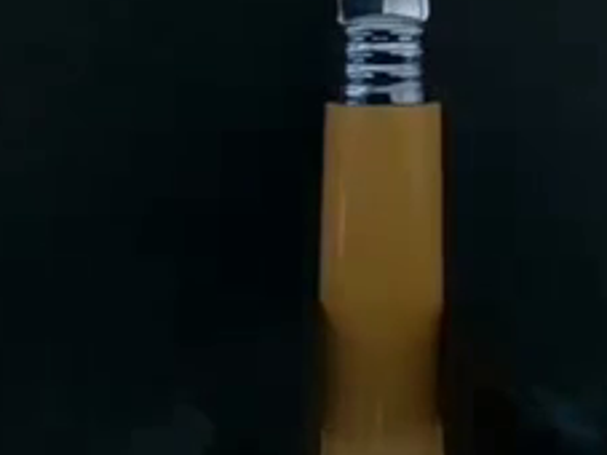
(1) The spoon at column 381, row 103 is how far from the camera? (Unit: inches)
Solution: 3.8in.
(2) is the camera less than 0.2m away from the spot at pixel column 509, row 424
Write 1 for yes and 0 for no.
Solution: 1
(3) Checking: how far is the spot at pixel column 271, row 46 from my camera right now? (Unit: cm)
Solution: 10.4cm.
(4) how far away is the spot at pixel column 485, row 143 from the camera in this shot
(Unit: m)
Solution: 0.109m.
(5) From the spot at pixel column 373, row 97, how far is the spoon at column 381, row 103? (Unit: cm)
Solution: 0.1cm.
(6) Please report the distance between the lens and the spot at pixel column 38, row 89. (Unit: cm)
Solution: 10.3cm.
